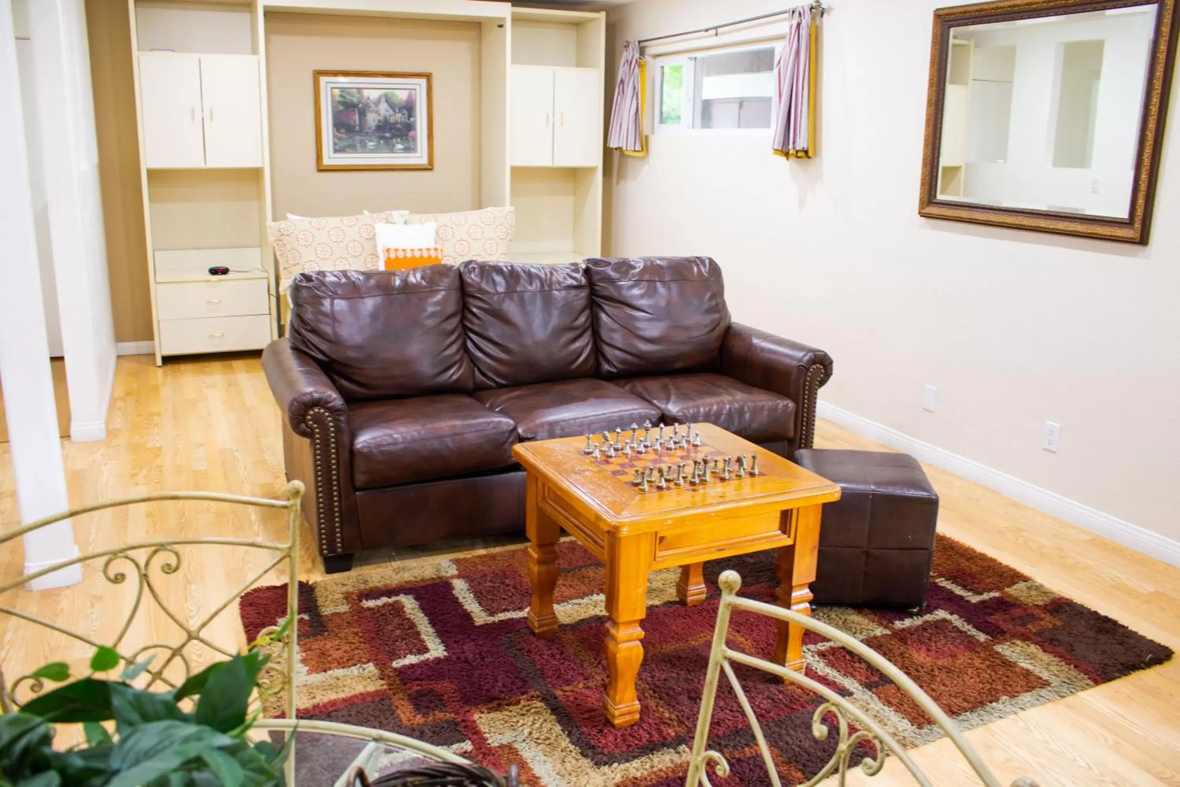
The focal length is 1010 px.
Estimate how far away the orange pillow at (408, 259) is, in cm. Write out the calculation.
Opposite edges: (382, 259), (442, 257)
Real size ≈ 34.7 cm
Size in the image = √((442 − 382)² + (259 − 257)²) = 60 px
Depth = focal length × real size / size in the image = 1010 × 34.7 / 60 = 584.1 cm
